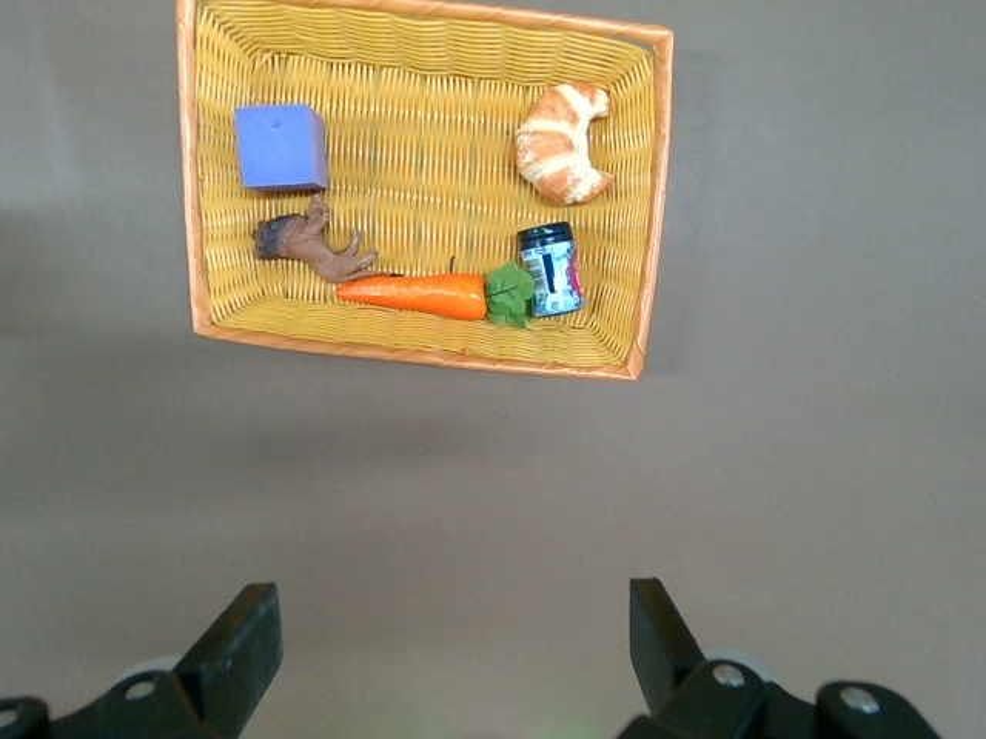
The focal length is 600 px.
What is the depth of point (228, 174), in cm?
51.4
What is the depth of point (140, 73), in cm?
53.6
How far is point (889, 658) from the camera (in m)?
0.629
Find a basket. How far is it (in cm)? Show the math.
Pixel: (422, 88)
Edges: (184, 165), (663, 201)
Apparent span = sqrt((663 - 184)**2 + (201 - 165)**2) = 480 px
Real span ~ 39.1 cm
Depth = focal length * real span / apparent span = 600 * 39.1 / 480 = 48.9 cm
